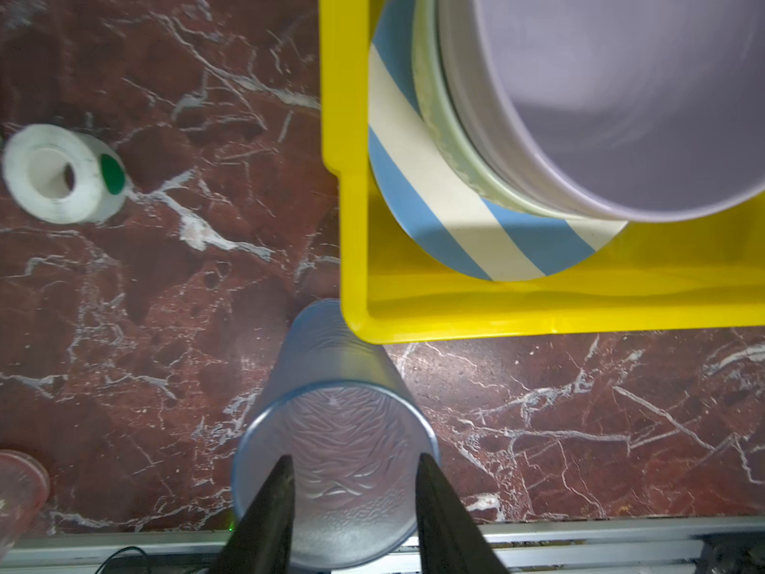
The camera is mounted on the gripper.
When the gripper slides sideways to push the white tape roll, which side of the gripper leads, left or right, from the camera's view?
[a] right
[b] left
b
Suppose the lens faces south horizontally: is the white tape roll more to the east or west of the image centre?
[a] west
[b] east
b
